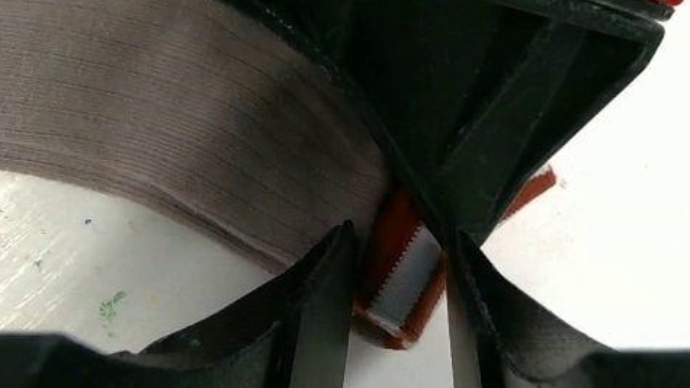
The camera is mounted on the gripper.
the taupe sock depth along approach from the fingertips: 1.8 centimeters
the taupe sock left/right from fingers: left by 6.7 centimeters
